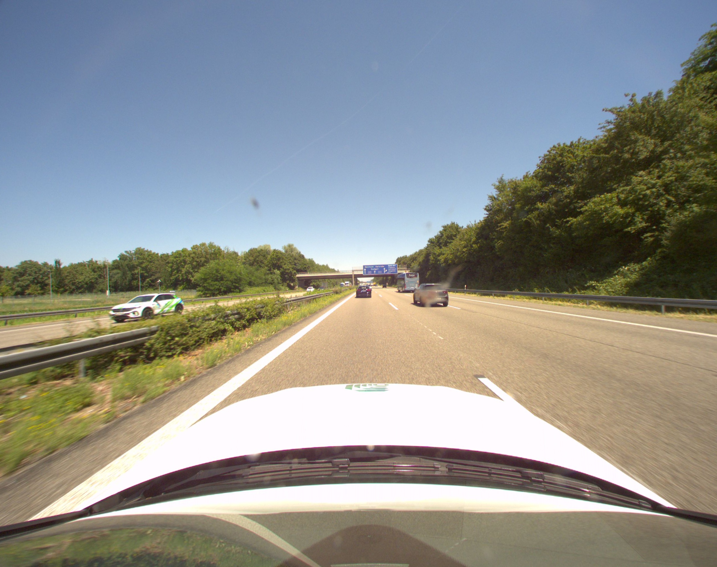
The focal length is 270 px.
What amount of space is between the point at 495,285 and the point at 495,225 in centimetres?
884

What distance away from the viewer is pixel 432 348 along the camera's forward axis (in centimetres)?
621

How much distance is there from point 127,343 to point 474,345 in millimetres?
7325

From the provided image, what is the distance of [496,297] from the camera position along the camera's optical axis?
1045 inches

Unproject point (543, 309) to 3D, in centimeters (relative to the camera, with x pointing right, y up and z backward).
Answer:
(1013, -152, -1511)

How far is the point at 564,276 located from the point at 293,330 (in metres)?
24.6

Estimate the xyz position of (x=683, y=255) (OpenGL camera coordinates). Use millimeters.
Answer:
(18095, 1450, -15170)

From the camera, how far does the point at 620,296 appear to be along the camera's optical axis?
13.8 m

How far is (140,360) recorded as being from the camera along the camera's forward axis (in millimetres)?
5777

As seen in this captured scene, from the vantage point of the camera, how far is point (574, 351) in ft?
19.0

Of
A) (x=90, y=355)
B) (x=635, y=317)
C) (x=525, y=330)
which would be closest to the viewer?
(x=90, y=355)

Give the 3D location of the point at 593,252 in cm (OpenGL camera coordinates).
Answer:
(2008, 254, -2343)

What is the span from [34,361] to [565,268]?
31.2m

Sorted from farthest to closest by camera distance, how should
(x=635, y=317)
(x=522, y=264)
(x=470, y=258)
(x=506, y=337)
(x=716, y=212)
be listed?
(x=470, y=258)
(x=522, y=264)
(x=716, y=212)
(x=635, y=317)
(x=506, y=337)

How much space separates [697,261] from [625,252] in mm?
5109

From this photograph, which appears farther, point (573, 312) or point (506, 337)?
point (573, 312)

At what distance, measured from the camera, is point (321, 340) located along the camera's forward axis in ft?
24.2

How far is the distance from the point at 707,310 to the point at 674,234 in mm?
6303

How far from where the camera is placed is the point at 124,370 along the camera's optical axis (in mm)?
5106

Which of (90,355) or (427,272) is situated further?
(427,272)

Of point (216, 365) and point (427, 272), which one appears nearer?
point (216, 365)

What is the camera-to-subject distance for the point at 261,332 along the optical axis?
8795 millimetres

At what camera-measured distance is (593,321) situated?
10.2 meters
